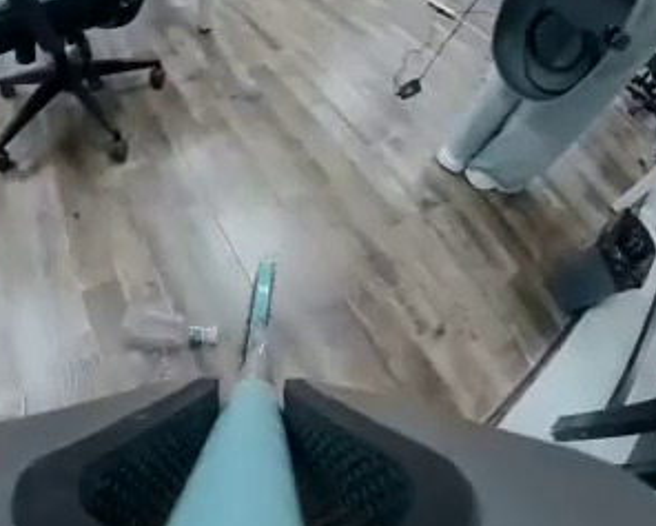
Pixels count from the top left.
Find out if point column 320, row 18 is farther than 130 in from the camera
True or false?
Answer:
false
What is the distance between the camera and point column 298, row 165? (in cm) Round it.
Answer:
103 cm
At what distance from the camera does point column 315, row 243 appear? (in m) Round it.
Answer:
0.93 m
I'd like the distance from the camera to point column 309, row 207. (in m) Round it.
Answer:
0.97 m
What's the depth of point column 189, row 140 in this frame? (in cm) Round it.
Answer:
96 cm
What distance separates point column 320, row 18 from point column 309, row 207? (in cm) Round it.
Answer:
127 cm
